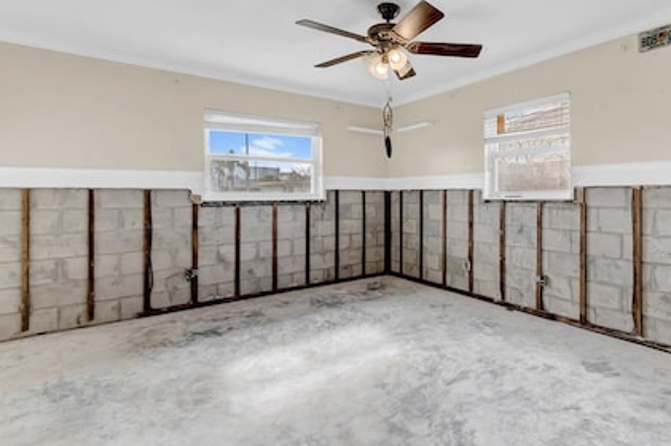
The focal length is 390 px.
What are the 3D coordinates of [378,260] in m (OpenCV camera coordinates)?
(0.73, 0.57, 6.22)

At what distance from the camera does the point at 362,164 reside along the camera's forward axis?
5.95 meters

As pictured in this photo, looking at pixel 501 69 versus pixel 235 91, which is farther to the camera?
pixel 235 91

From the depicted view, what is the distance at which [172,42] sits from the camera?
398 cm

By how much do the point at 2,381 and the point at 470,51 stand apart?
13.5 feet

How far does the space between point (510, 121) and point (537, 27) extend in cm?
123

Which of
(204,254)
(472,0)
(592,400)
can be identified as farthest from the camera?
(204,254)

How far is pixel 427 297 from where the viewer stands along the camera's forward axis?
4922 millimetres

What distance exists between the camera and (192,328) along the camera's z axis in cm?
415

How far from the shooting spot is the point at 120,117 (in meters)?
4.47

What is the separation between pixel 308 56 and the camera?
13.7 feet

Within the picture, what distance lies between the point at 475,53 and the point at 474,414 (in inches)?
98.6

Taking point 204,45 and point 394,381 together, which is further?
point 204,45

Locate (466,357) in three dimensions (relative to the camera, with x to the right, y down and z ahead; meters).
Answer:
(1.07, 1.07, 3.12)

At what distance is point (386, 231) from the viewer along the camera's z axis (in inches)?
246

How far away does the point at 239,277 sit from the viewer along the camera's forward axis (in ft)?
16.9

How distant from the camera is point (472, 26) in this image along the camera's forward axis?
3242mm

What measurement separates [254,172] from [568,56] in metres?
3.87

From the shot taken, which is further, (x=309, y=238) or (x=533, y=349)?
(x=309, y=238)

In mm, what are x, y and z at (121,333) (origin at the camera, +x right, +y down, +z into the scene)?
(-1957, 1022, 4139)

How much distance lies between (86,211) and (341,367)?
3078 mm

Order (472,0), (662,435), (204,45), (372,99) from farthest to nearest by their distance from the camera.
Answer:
(372,99), (204,45), (472,0), (662,435)

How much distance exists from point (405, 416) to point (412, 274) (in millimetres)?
3561
